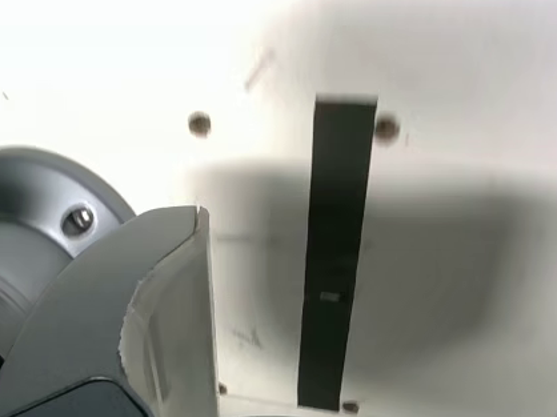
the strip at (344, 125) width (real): 1.9cm
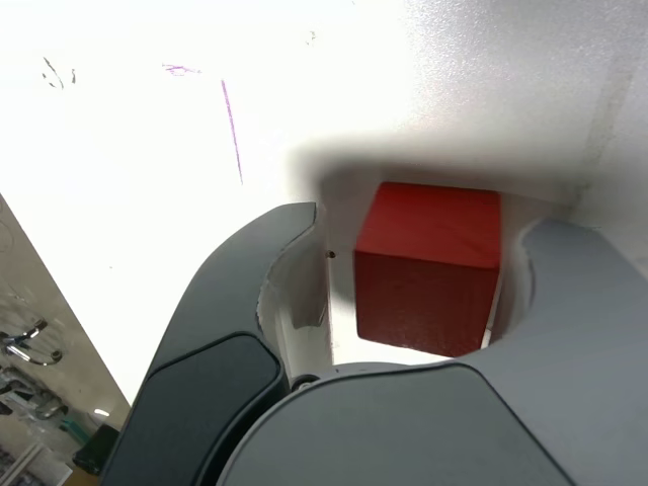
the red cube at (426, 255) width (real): 3.9cm
